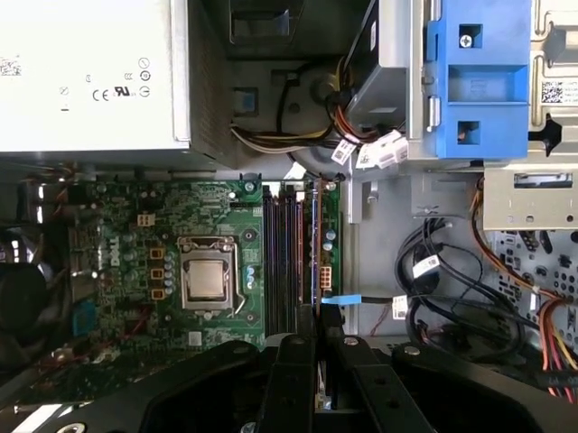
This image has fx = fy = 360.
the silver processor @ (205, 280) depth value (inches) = 12.5
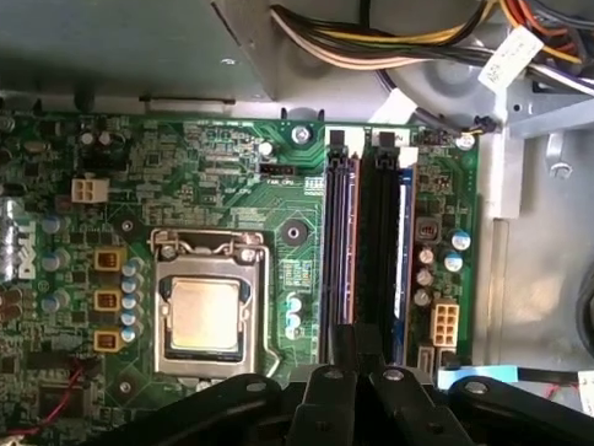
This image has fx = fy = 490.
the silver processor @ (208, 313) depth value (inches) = 8.6
